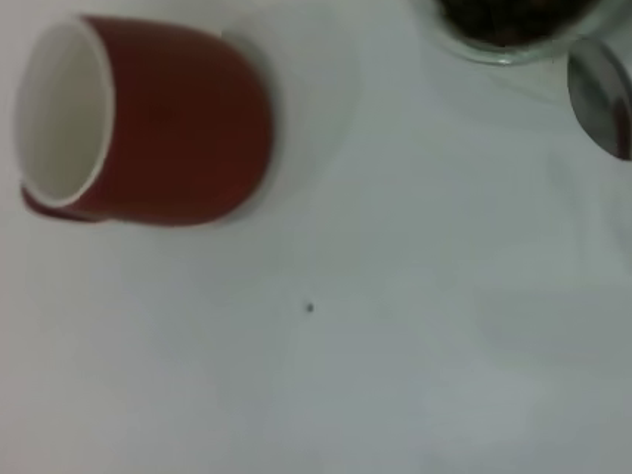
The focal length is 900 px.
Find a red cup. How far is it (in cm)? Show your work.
Position in the image: (142, 126)
Edge pixels: (15, 115), (271, 128)
Apparent span = √((271 - 15)² + (128 - 115)²) = 256 px
Actual span ≈ 11.3 cm
Distance = focal length × actual span / apparent span = 900 × 11.3 / 256 = 39.7 cm
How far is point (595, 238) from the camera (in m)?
0.329
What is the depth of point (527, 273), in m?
0.346
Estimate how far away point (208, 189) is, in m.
0.406
